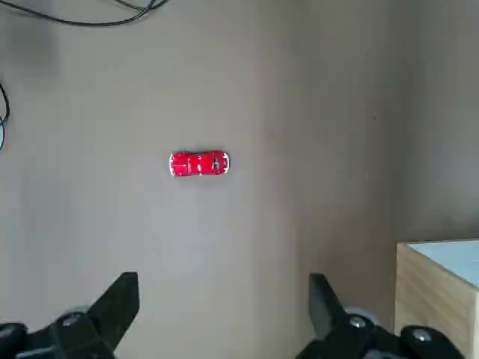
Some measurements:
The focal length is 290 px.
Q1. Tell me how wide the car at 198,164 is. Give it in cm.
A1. 4.5 centimeters.

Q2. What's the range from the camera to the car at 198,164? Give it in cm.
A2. 56.5 centimeters.

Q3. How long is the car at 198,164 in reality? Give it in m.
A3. 0.118 meters.

